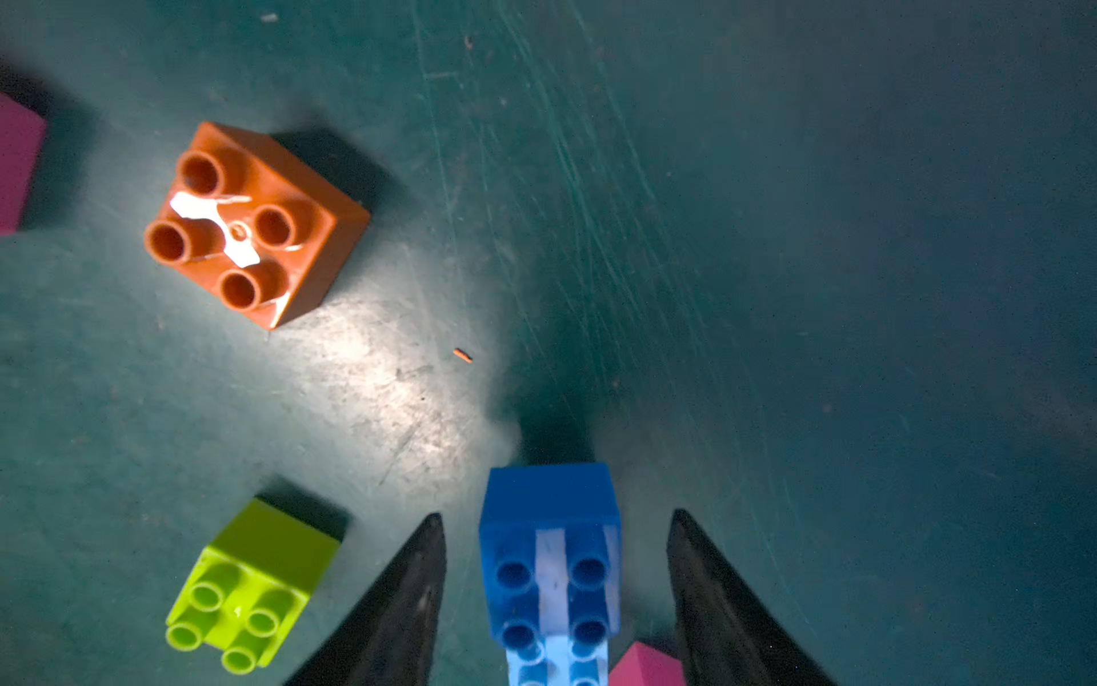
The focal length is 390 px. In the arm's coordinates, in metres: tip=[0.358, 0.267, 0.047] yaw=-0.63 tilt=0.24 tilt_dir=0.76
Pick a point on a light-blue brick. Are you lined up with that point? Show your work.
Light-blue brick: pixel (559, 659)
Where the gripper would land: (565, 556)
Gap right in the picture ≈ -0.002 m
Gap up in the picture ≈ -0.025 m
Picture right, in the arm's axes = (cos(yaw), sin(yaw)) = (cos(-0.63), sin(-0.63)) = (0.808, -0.589)
Picture up, in the arm's axes = (-sin(yaw), cos(yaw)) = (0.589, 0.808)
Move = gap right × picture right + gap up × picture up = -0.002 × (0.808, -0.589) + (-0.025) × (0.589, 0.808) = (-0.016, -0.019) m
Target = tip + move = (0.358, 0.267) + (-0.016, -0.019) = (0.342, 0.248) m
Length of the move = √((-0.016)² + (-0.019)²) = 0.025 m
Lined up (within 0.02 m)? 0.025 ≥ 0.02, so no
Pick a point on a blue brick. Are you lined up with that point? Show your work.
Blue brick: pixel (545, 571)
Where the gripper would land: (565, 556)
Gap right in the picture ≈ -0.006 m
Gap up in the picture ≈ 0.001 m
Picture right, in the arm's axes = (cos(yaw), sin(yaw)) = (cos(-0.63), sin(-0.63)) = (0.808, -0.589)
Picture up, in the arm's axes = (-sin(yaw), cos(yaw)) = (0.589, 0.808)
Move = gap right × picture right + gap up × picture up = -0.006 × (0.808, -0.589) + 0.001 × (0.589, 0.808) = (-0.004, 0.004) m
Target = tip + move = (0.358, 0.267) + (-0.004, 0.004) = (0.354, 0.271) m
Length of the move = √((-0.004)² + 0.004²) = 0.006 m
Lined up (within 0.02 m)? 0.006 < 0.02, so yes
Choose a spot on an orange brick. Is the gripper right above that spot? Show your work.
Orange brick: pixel (249, 226)
Where the gripper would land: (565, 556)
Gap right in the picture ≈ -0.072 m
Gap up in the picture ≈ 0.074 m
Picture right, in the arm's axes = (cos(yaw), sin(yaw)) = (cos(-0.63), sin(-0.63)) = (0.808, -0.589)
Picture up, in the arm's axes = (-sin(yaw), cos(yaw)) = (0.589, 0.808)
Move = gap right × picture right + gap up × picture up = -0.072 × (0.808, -0.589) + 0.074 × (0.589, 0.808) = (-0.015, 0.102) m
Target = tip + move = (0.358, 0.267) + (-0.015, 0.102) = (0.343, 0.369) m
Length of the move = √((-0.015)² + 0.102²) = 0.103 m
Lined up (within 0.02 m)? 0.103 ≥ 0.02, so no
